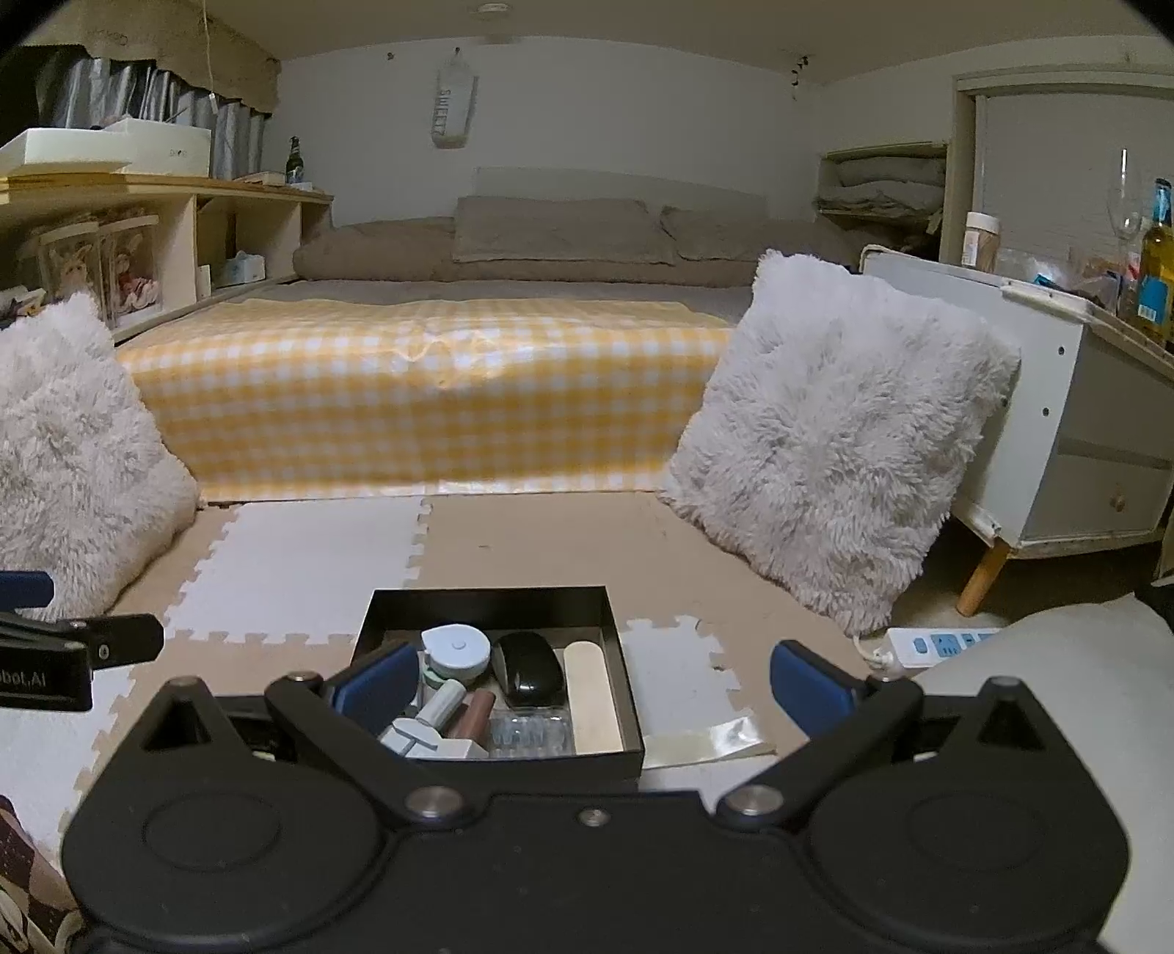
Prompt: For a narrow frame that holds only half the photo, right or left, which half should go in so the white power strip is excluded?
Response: Left

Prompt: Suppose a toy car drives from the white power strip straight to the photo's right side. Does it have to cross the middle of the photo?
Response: No

